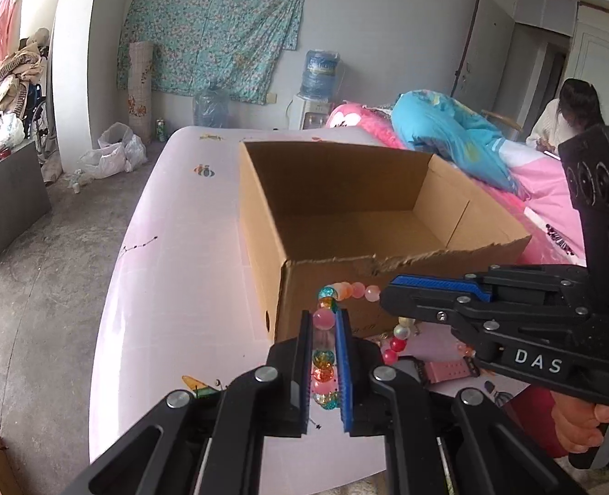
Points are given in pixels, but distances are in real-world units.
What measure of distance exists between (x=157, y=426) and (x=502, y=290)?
0.488ft

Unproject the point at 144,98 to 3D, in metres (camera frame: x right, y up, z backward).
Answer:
(-1.129, 1.031, -1.528)

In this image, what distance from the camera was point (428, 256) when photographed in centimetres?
19.3

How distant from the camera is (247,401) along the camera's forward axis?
0.211ft

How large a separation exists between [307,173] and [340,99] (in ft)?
6.738

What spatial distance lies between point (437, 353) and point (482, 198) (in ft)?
0.692

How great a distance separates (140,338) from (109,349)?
34 mm

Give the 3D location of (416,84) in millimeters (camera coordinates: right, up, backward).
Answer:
(975, 1462, -2064)

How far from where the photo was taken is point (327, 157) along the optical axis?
35.6cm

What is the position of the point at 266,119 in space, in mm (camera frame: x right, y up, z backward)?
(-315, 1030, -2101)

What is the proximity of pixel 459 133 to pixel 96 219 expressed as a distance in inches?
55.41

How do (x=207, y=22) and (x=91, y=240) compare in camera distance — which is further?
(x=207, y=22)

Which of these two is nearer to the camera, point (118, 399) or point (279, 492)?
point (279, 492)

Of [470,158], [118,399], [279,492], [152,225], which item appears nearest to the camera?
[279,492]

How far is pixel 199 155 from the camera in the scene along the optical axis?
0.516m

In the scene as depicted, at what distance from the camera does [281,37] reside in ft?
5.470

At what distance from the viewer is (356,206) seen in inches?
16.52

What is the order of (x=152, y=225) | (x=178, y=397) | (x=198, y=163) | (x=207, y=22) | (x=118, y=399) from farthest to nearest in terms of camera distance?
(x=207, y=22)
(x=198, y=163)
(x=152, y=225)
(x=118, y=399)
(x=178, y=397)

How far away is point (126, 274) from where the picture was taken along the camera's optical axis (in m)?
0.265

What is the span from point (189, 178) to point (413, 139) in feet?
1.668

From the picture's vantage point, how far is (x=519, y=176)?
22.38 inches

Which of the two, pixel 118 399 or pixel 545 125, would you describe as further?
pixel 545 125

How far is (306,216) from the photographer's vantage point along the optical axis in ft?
1.309
